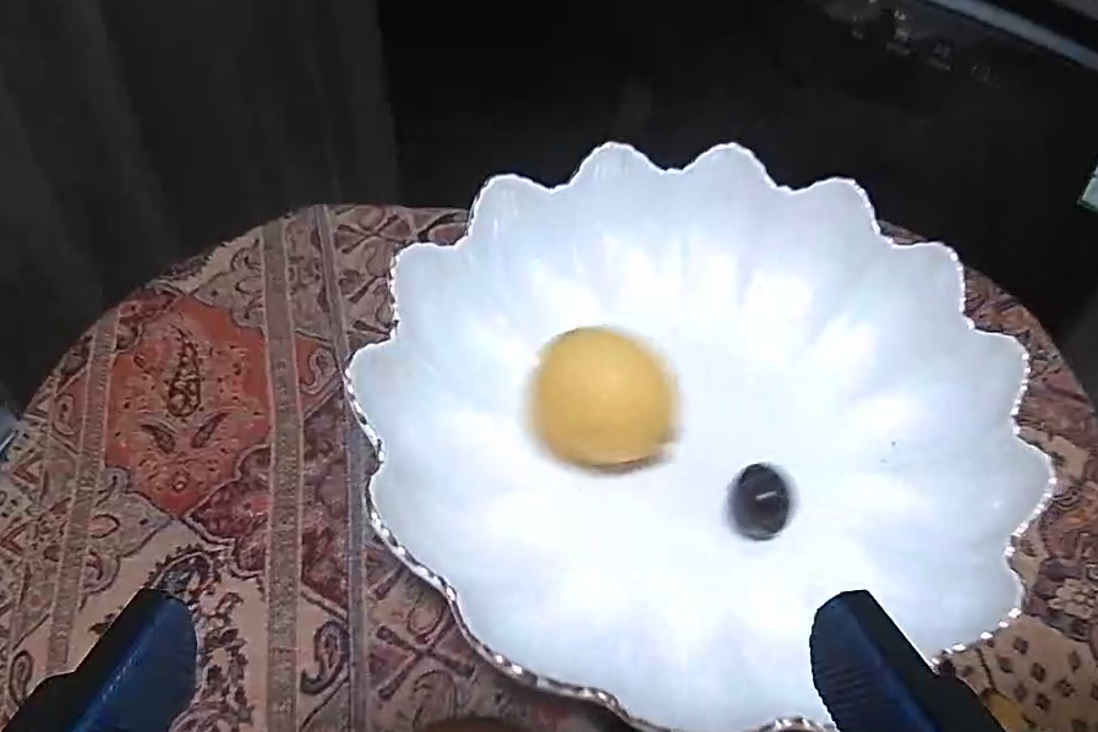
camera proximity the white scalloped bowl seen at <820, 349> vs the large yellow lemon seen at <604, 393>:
The large yellow lemon
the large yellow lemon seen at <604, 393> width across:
0.060 meters
